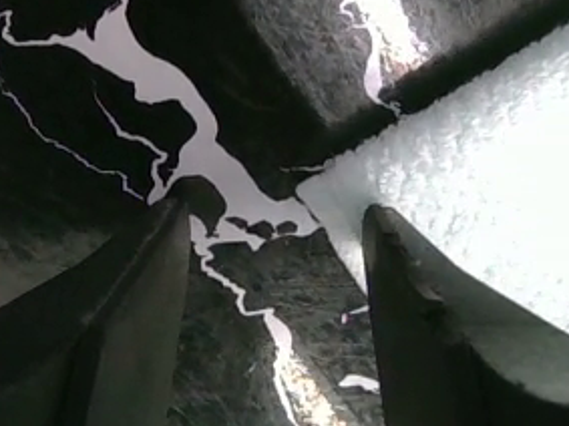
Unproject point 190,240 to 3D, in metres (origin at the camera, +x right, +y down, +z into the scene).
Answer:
(-0.018, 0.005, 0.154)

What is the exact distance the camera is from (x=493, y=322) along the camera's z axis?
89 mm

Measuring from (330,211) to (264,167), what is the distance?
1.9 centimetres

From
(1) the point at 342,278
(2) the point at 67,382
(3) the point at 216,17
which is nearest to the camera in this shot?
(2) the point at 67,382

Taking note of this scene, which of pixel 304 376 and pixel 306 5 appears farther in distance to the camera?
pixel 304 376

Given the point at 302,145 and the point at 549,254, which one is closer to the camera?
the point at 302,145

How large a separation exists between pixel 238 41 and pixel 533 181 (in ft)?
0.237

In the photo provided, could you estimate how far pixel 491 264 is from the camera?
6.97 inches

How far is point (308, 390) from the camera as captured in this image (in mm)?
189

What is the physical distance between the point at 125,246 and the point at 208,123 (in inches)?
1.44

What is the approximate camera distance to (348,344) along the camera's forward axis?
7.24 inches

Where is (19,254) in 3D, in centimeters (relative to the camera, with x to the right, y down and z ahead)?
(-5.0, 0.8, 14.9)

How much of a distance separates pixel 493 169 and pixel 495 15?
33 millimetres

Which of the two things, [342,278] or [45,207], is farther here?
[342,278]

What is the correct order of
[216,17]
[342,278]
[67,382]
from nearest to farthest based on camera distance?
[67,382] < [216,17] < [342,278]

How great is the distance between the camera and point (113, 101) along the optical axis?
0.137 metres

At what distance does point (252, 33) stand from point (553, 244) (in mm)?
88

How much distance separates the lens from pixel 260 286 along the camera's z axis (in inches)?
6.61

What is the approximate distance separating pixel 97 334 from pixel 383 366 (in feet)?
0.186

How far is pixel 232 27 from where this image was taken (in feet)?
0.439

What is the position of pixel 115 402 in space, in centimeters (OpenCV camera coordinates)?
(-2.0, 2.2, 9.4)

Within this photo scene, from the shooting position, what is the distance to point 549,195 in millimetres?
170

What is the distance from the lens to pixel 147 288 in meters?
0.111
